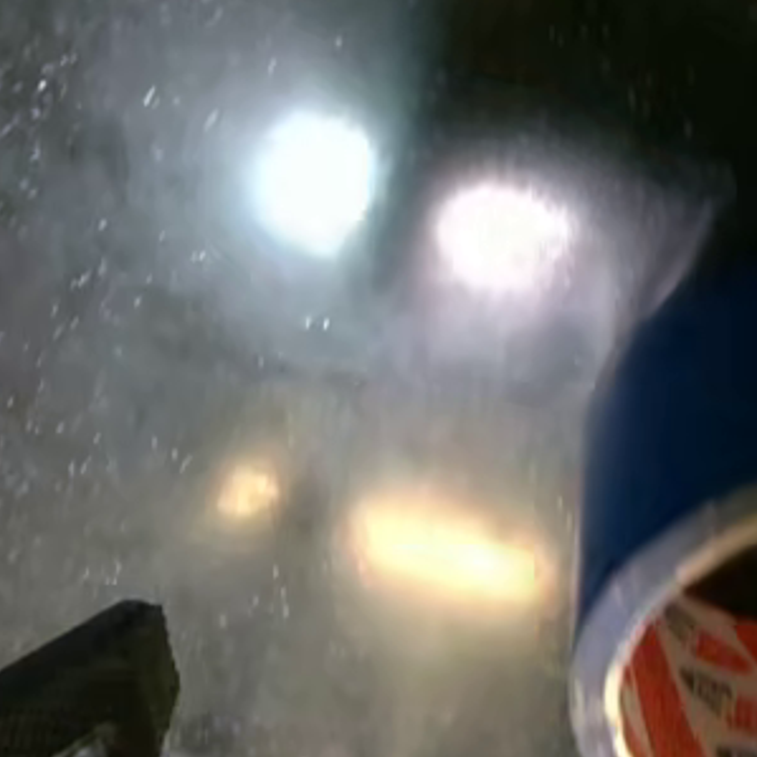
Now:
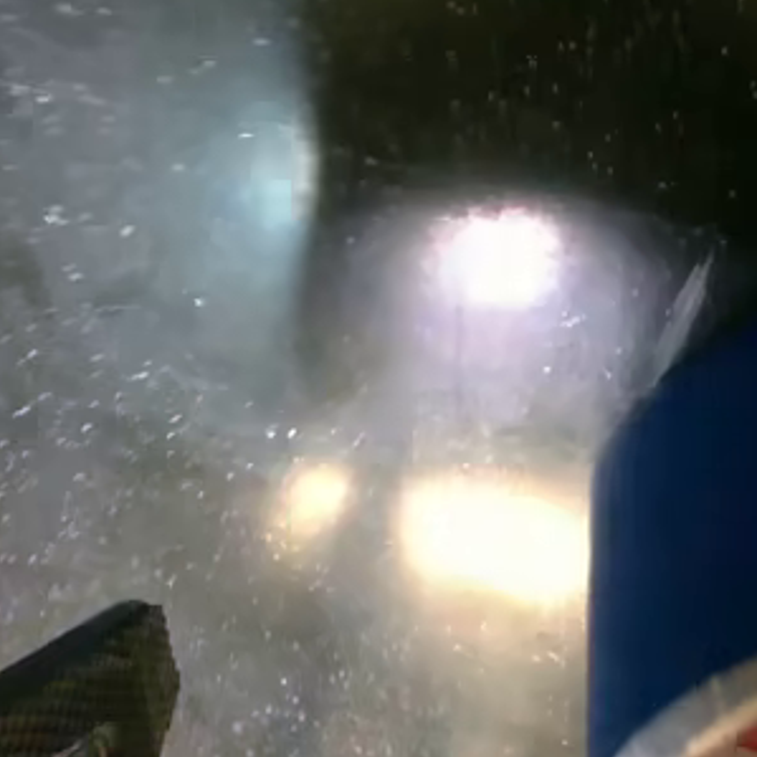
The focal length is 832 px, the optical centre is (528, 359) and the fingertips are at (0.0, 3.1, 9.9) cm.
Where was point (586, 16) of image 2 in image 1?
out of view
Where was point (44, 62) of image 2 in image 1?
out of view
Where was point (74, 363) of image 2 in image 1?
[138, 239]
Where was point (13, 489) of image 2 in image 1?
[55, 357]
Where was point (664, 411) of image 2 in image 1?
[665, 330]
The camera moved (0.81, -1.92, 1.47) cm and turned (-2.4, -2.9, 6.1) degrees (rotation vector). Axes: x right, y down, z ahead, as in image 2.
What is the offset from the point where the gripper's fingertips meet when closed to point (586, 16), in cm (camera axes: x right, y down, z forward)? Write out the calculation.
Same point in image 1: out of view, so can't triangulate
Depth by eye ~ 8.9 cm
Right of the camera = (x - centre x) * depth / focal length = (586 - 528) * 8.9 / 832 = 0.6 cm
Down from the camera = (y - centre y) * depth / focal length = (16 - 359) * 8.9 / 832 = -3.7 cm
Offset = (right, down, depth) - fingertips = (0.6, -3.7, 8.9) - (0.0, 3.1, 9.9) = (0.6, -6.8, -1.0) cm
Is that point where the fingertips would close? no
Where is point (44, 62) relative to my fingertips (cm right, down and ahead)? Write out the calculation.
Same point in image 1: out of view, so can't triangulate
Depth by eye ~ 9.7 cm
Right of the camera = (x - centre x) * depth / focal length = (44 - 528) * 9.7 / 832 = -5.6 cm
Down from the camera = (y - centre y) * depth / focal length = (62 - 359) * 9.7 / 832 = -3.5 cm
Offset = (right, down, depth) - fingertips = (-5.6, -3.5, 9.7) - (0.0, 3.1, 9.9) = (-5.6, -6.6, -0.2) cm
Is that point where the fingertips would close? no
